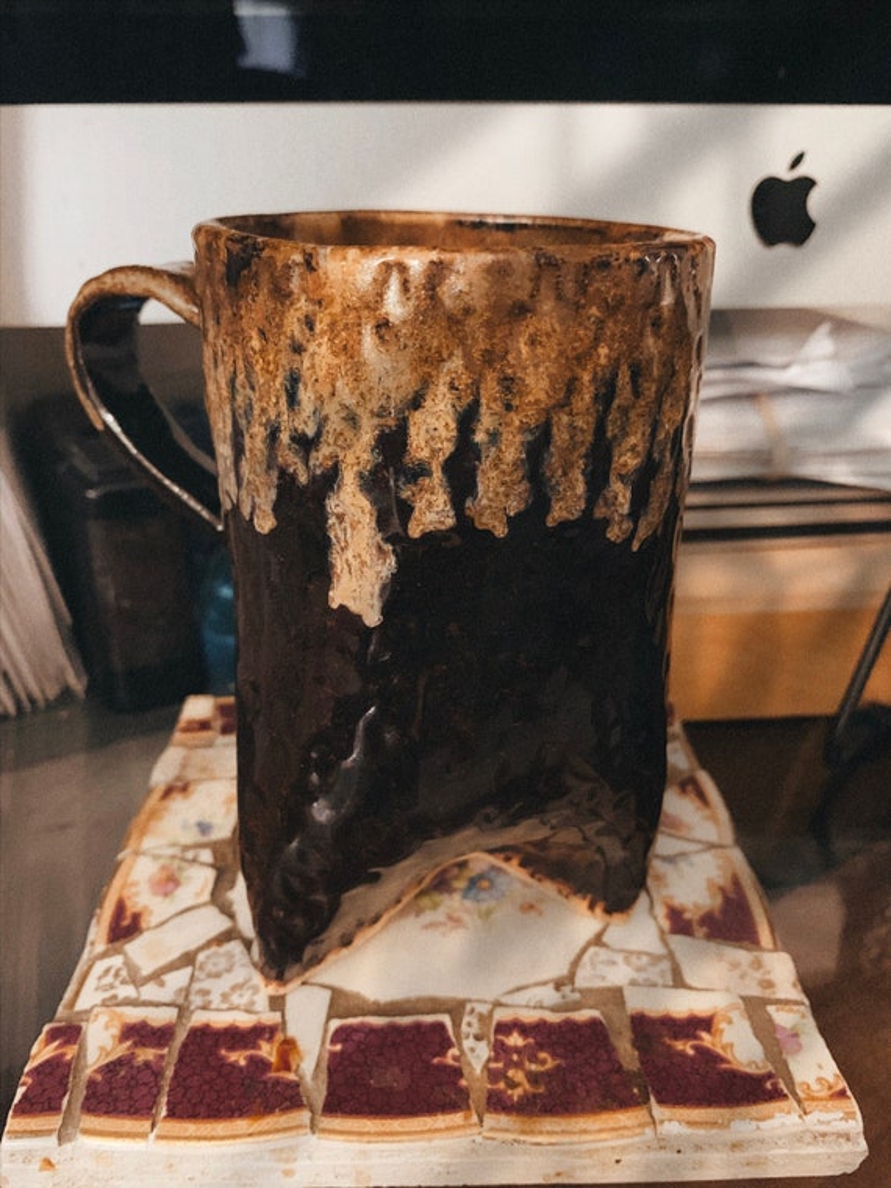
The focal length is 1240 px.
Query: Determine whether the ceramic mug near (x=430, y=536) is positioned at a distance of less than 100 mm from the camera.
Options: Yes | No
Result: No
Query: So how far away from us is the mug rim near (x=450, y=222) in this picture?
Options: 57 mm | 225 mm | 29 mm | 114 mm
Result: 225 mm
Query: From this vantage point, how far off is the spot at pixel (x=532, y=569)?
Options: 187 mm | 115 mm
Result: 187 mm
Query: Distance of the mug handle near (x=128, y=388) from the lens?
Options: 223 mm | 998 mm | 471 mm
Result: 223 mm
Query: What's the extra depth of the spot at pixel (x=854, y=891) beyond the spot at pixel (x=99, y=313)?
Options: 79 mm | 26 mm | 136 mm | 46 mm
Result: 46 mm
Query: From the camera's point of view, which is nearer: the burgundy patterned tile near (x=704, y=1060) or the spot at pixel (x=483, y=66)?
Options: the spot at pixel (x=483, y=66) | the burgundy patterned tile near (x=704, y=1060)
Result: the burgundy patterned tile near (x=704, y=1060)
